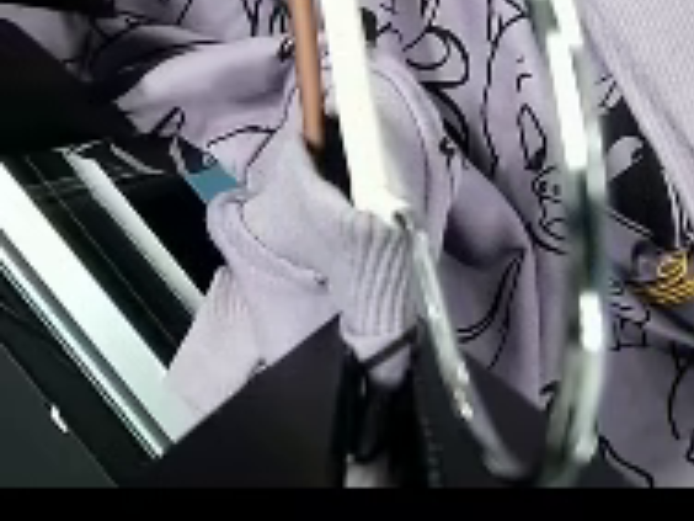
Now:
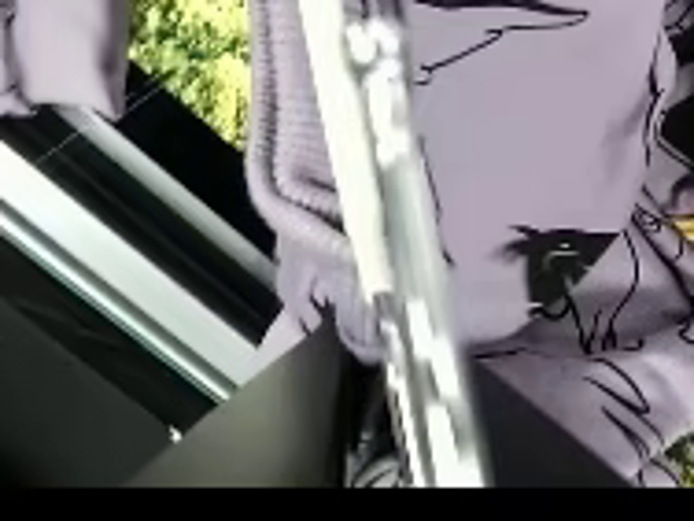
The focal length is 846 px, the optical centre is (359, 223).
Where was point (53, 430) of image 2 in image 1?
out of view
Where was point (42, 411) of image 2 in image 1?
out of view
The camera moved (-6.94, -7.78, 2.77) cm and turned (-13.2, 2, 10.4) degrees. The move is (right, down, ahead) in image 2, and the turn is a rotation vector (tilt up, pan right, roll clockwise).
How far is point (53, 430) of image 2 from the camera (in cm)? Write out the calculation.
In image 1: out of view, so can't triangulate
Depth ≈ 43.4 cm
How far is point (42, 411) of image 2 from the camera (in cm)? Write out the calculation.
In image 1: out of view, so can't triangulate
Depth ≈ 43.0 cm
